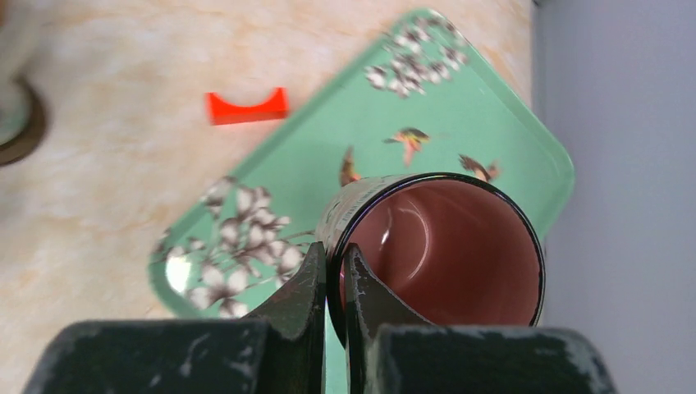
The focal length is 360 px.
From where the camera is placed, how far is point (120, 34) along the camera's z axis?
345 mm

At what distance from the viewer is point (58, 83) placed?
0.32 metres

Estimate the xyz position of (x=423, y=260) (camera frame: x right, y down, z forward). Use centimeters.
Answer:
(4.2, 3.4, 19.7)

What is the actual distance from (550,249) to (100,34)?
588mm

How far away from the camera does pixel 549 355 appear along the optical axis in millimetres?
32

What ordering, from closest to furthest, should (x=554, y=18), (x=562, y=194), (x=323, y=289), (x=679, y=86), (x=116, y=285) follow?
(x=323, y=289), (x=116, y=285), (x=679, y=86), (x=562, y=194), (x=554, y=18)

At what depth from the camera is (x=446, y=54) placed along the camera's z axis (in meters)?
0.45

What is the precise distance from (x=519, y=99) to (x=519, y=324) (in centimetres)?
39.2

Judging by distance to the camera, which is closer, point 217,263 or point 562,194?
point 217,263

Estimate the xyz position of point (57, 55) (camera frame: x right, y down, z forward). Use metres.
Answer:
(-0.271, -0.134, 0.327)

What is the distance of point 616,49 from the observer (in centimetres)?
43.6

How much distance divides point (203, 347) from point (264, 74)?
38.8cm

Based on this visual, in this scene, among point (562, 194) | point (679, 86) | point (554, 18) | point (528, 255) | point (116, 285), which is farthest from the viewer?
point (554, 18)

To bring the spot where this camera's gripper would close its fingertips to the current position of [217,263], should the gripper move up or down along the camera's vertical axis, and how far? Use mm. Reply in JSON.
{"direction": "down", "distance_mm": 40}

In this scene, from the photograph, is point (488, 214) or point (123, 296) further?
point (123, 296)

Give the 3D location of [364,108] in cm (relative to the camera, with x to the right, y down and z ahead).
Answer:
(1.9, -10.3, 40.5)

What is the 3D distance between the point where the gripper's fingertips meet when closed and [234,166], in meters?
0.24

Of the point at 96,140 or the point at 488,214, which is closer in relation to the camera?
the point at 488,214

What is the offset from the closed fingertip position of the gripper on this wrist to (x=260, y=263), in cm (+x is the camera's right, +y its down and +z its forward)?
(-8.1, 4.1, 19.6)

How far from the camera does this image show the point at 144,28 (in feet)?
1.16

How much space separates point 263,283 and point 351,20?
1.042ft

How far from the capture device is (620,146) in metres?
0.42

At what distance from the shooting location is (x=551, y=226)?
49.0cm

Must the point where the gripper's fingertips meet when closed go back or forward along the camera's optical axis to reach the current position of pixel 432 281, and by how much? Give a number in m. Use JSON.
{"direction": "forward", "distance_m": 0.041}

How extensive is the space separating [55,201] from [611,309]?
1.892 feet

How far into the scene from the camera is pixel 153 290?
1.046ft

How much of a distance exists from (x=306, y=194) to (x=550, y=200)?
319 millimetres
